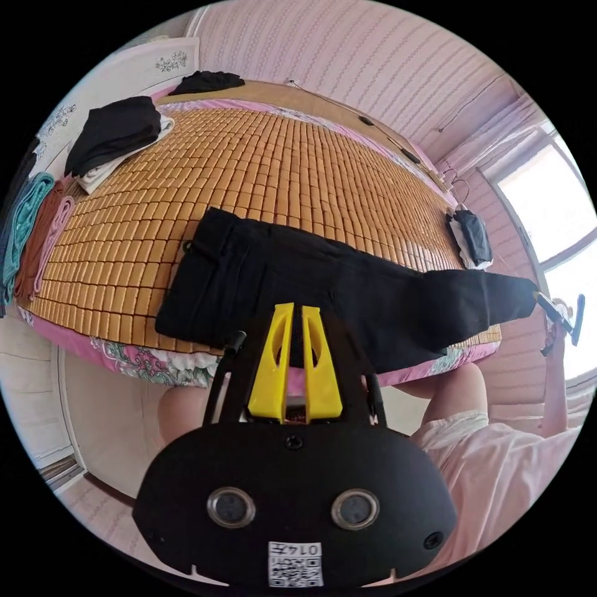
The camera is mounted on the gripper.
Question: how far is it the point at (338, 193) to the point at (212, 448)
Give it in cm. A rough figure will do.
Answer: My estimate is 48 centimetres.

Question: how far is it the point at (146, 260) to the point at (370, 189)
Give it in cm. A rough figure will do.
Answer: My estimate is 57 centimetres.

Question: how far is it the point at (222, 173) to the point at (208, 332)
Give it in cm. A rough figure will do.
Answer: My estimate is 32 centimetres.

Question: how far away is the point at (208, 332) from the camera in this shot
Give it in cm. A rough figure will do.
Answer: The depth is 19 centimetres.

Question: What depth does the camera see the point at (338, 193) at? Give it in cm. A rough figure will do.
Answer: It's 38 centimetres away.

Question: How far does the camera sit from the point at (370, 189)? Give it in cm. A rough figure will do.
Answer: 43 centimetres.

